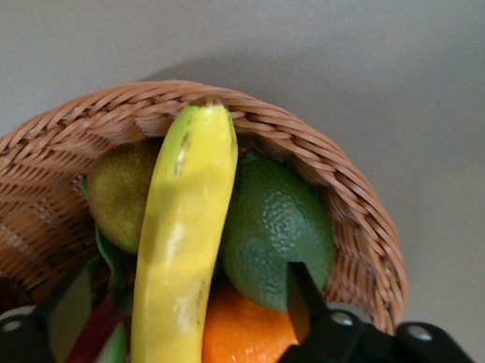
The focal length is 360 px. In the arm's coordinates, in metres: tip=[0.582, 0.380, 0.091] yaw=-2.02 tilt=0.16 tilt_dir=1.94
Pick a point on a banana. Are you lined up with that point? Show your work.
Banana: pixel (183, 224)
Where the gripper would land: (188, 269)
Error right in the picture ≈ -0.002 m
Error up in the picture ≈ 0.025 m
Picture right, in the arm's axes = (cos(yaw), sin(yaw)) = (cos(-2.02), sin(-2.02)) = (-0.434, -0.901)
Picture up, in the arm's axes = (-sin(yaw), cos(yaw)) = (0.901, -0.434)
Move = error right × picture right + error up × picture up = -0.002 × (-0.434, -0.901) + 0.025 × (0.901, -0.434) = (0.023, -0.009) m
Target = tip + move = (0.582, 0.380) + (0.023, -0.009) = (0.605, 0.371) m
Length of the move = √(0.023² + (-0.009)²) = 0.025 m
Lined up (within 0.02 m)? 0.025 ≥ 0.02, so no
